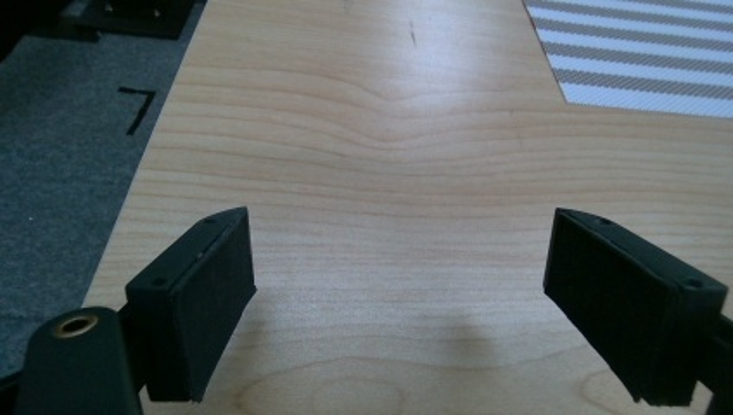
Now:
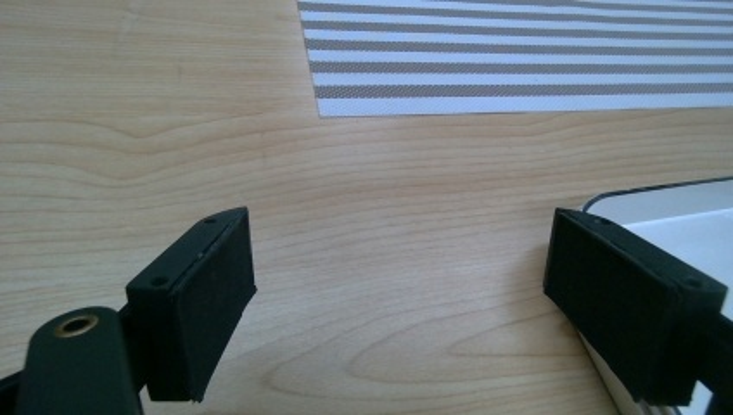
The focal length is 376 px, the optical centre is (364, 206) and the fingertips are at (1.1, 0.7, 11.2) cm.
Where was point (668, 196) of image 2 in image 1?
out of view
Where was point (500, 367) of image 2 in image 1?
out of view
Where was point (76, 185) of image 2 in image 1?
[340, 142]
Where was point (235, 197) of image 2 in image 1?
[500, 178]
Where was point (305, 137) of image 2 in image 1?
[556, 122]
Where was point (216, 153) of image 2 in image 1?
[470, 126]
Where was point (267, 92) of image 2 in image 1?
[505, 68]
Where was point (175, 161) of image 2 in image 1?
[430, 130]
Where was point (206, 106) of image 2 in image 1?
[448, 76]
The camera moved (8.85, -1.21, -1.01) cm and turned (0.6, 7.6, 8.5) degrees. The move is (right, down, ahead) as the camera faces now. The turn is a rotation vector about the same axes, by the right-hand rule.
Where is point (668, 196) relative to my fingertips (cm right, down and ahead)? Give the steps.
Match in image 1: out of view, so can't triangulate
Estimated depth ~ 17.6 cm
Right of the camera ~ 14.4 cm
Down from the camera ~ -0.5 cm
From the fingertips = (right, down, depth) - fingertips = (14.4, -0.5, 17.6) - (1.1, 0.7, 11.2) = (13.3, -1.2, 6.4) cm
Would the fingertips close on that exact spot? no
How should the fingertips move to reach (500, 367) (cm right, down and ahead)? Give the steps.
Match in image 1: out of view, so can't triangulate
Estimated depth ~ 14.1 cm
Right of the camera = (x - centre x) * depth / focal length = (500 - 364) * 14.1 / 376 = 5.1 cm
Down from the camera = (y - centre y) * depth / focal length = (367 - 206) * 14.1 / 376 = 6.0 cm
From the fingertips = (right, down, depth) - fingertips = (5.1, 6.0, 14.1) - (1.1, 0.7, 11.2) = (4.0, 5.3, 2.9) cm
Would the fingertips close on that exact spot? no
